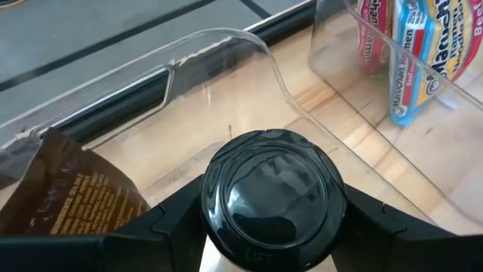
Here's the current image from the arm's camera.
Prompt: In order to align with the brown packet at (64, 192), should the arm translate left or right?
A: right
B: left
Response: B

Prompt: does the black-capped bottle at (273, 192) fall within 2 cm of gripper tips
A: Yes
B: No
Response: B

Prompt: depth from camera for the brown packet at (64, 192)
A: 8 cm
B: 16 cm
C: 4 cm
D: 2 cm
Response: A

